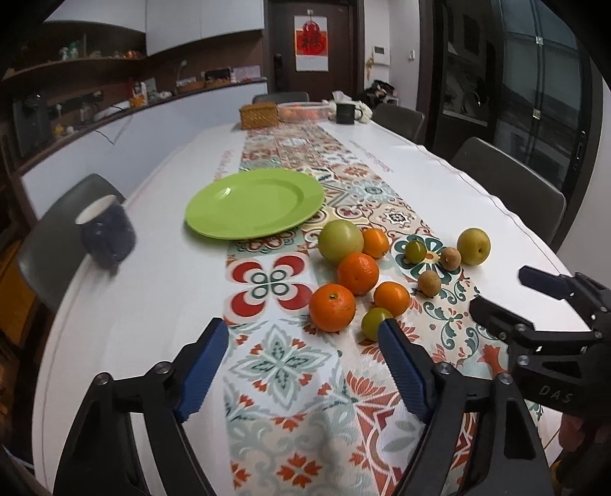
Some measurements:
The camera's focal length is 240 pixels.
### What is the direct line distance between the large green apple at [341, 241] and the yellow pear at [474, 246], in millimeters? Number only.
170

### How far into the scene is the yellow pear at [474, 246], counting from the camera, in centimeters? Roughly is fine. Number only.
23

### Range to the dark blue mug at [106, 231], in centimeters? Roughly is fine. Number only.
24

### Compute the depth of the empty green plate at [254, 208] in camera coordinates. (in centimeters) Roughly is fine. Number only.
35

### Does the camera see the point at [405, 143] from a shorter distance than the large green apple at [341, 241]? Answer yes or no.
no

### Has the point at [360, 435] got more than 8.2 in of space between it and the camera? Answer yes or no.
no

